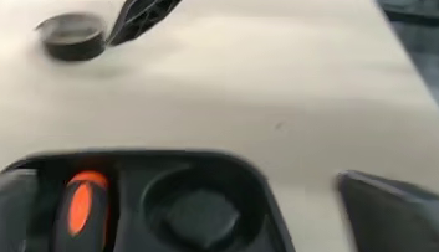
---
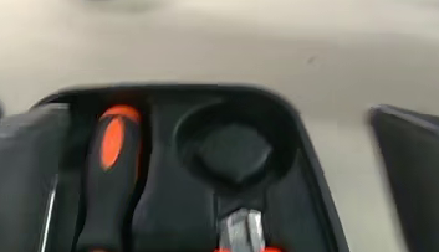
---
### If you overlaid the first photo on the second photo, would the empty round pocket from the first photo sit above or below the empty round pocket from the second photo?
below

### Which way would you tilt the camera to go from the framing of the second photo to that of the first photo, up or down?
up

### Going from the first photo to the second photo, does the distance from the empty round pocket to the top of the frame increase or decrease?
decrease

